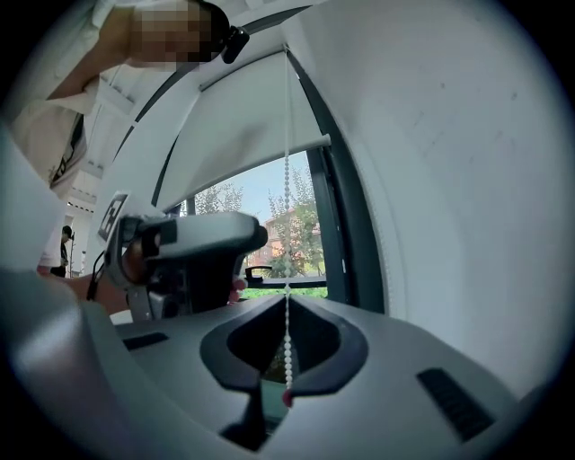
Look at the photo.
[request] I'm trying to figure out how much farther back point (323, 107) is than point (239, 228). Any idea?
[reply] 17.2 cm.
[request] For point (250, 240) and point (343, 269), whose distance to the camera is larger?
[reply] Point (343, 269).
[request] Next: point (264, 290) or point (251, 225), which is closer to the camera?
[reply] Point (251, 225).
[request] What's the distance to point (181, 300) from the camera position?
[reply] 11.1 cm.
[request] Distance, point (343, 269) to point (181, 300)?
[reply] 23.2 cm.
